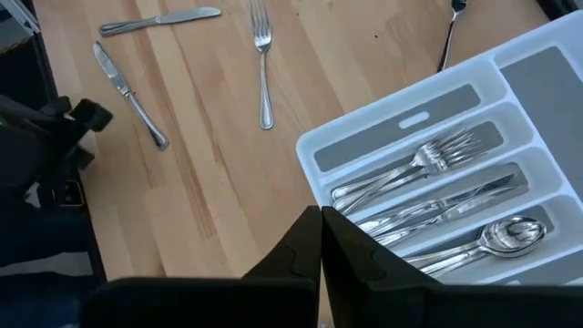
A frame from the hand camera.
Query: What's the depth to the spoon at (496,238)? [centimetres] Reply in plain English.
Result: Measured from the camera, the spoon at (496,238) is 33.8 centimetres away.
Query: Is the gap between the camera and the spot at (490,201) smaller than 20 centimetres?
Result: no
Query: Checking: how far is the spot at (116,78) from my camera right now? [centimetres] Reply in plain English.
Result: In camera coordinates, the spot at (116,78) has a depth of 47.8 centimetres.
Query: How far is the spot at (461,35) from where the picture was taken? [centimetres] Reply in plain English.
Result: The spot at (461,35) sits 41.0 centimetres from the camera.
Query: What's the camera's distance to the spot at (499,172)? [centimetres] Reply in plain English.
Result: The camera is separated from the spot at (499,172) by 36.2 centimetres.
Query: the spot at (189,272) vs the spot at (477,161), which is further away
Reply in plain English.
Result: Out of the spot at (189,272) and the spot at (477,161), the one further from the camera is the spot at (189,272).
